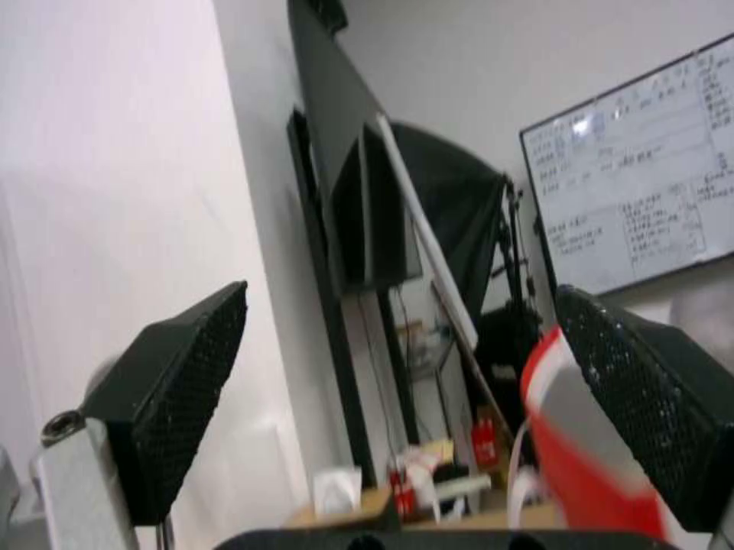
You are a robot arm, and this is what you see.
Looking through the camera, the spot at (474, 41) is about 2.44 m away.
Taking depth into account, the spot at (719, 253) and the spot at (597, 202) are 0.64 m apart.
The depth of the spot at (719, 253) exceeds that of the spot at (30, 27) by 0.84 m.
